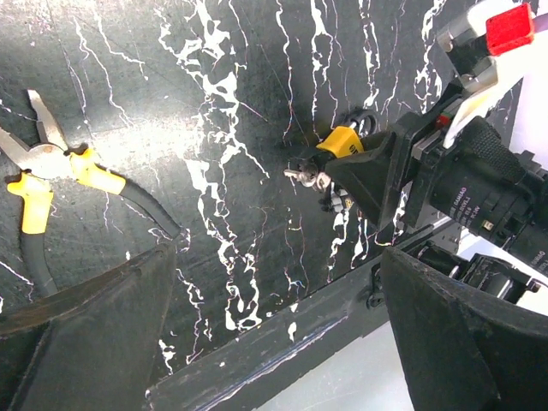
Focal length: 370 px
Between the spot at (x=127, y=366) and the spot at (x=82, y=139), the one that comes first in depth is the spot at (x=127, y=366).
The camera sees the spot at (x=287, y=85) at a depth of 31 centimetres.
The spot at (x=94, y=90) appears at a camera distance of 23 centimetres.
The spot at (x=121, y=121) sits 25 centimetres from the camera.
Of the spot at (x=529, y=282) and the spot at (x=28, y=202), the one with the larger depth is the spot at (x=529, y=282).
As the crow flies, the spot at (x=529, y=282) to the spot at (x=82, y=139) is 46 centimetres.
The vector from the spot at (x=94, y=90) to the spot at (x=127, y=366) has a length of 19 centimetres.
